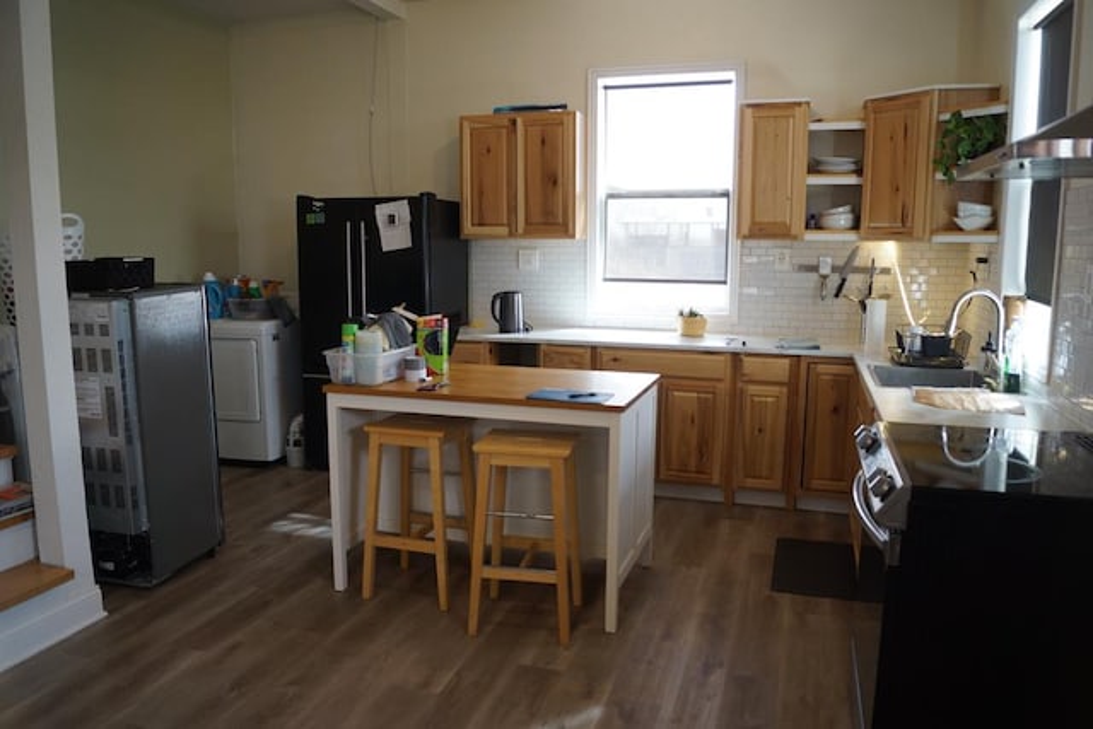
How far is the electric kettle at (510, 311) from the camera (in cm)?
503.9
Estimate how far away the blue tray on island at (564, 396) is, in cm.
306.8
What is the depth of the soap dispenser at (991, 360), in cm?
340.6
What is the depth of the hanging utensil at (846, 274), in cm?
458.2
